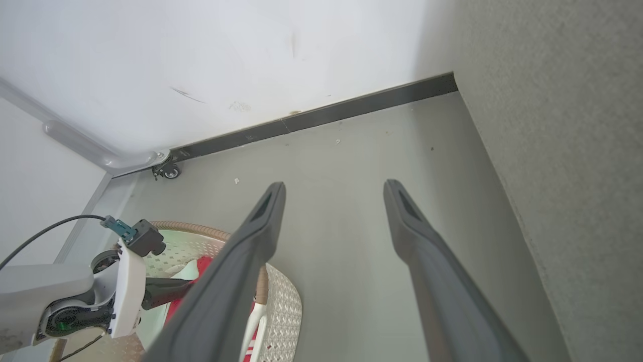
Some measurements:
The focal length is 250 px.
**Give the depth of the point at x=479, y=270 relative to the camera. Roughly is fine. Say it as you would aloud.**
Three hundred twenty-five millimetres.

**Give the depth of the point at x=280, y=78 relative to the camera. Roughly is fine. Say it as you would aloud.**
Four hundred seventy-two millimetres.

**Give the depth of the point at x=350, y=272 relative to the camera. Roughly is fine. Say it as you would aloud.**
Three hundred eighty-three millimetres.

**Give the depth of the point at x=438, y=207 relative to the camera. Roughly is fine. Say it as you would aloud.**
Three hundred eighty-eight millimetres.

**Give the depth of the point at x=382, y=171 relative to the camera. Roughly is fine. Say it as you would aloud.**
Four hundred fifty-seven millimetres.

